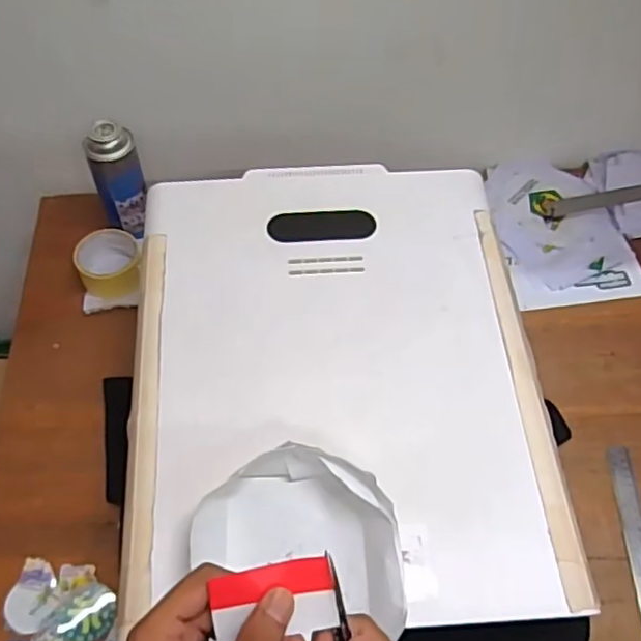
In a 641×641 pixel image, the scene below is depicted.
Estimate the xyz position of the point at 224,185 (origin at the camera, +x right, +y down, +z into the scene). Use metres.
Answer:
(-0.115, -0.161, 0.771)

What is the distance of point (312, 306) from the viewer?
0.682m

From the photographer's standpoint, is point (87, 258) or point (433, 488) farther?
point (87, 258)

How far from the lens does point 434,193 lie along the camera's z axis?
758 mm

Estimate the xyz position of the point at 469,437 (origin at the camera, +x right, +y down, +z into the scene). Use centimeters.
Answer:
(13.9, 10.9, 60.4)

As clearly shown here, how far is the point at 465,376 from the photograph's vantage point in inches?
25.00

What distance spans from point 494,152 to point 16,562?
3.312 feet

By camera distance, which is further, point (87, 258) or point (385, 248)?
point (87, 258)

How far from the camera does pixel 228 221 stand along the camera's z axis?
0.733 metres

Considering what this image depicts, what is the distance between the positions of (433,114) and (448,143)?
0.061m

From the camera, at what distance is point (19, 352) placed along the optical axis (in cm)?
81.8

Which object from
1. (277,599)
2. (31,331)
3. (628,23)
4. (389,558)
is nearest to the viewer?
(277,599)

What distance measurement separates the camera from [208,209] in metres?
0.742

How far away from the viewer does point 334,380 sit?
2.078ft

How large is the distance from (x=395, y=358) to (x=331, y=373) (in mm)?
65

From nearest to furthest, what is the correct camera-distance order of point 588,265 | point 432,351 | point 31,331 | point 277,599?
point 277,599 → point 432,351 → point 31,331 → point 588,265

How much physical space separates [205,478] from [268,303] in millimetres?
197

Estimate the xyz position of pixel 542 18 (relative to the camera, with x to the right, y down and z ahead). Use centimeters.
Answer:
(35.7, -48.8, 107.0)

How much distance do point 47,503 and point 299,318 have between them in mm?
364

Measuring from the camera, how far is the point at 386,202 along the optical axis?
755 millimetres

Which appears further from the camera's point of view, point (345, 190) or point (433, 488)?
point (345, 190)

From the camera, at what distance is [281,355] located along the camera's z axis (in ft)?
2.119

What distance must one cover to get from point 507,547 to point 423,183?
414 millimetres
